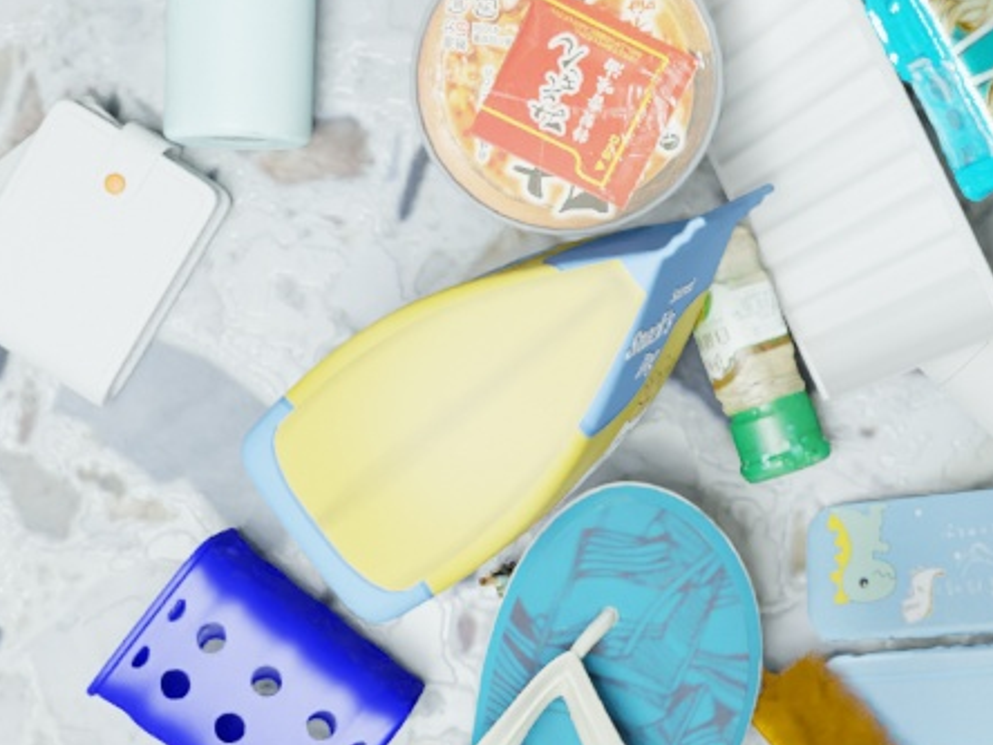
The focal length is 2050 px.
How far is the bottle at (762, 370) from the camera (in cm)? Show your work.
Edge pixels: (733, 233), (813, 465)
Physical span ≈ 10.8 cm
Apparent span = √((813 − 733)² + (465 − 233)²) = 245 px
Distance = focal length × physical span ÷ apparent span = 2050 × 10.8 ÷ 245 = 90.4 cm
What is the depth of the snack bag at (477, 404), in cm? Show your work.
Edge pixels: (295, 542), (769, 190)
Physical span ≈ 23.8 cm
Apparent span = √((769 − 295)² + (542 − 190)²) = 590 px
Distance = focal length × physical span ÷ apparent span = 2050 × 23.8 ÷ 590 = 82.7 cm
